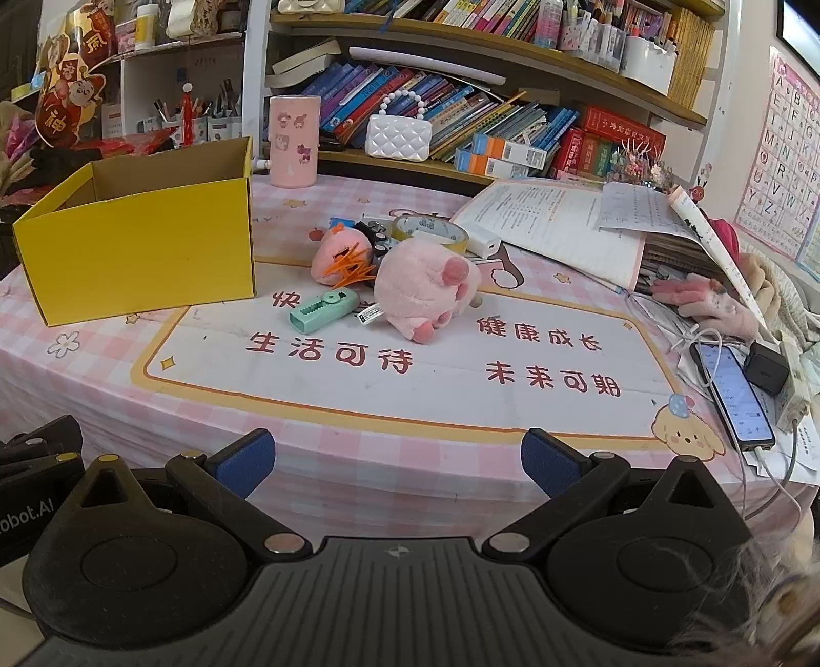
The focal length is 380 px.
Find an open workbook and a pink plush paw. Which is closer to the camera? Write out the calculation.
Open workbook: pixel (559, 226), depth ≈ 52.1 cm
Pink plush paw: pixel (426, 288), depth ≈ 30.5 cm
Compare the depths: 30.5 < 52.1
Answer: pink plush paw
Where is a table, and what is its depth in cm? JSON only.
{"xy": [359, 452], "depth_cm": 24.2}
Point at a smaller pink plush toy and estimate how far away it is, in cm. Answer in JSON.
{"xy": [339, 262], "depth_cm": 35.9}
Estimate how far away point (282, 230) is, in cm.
48.0
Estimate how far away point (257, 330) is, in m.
0.320
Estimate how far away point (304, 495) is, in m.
0.260
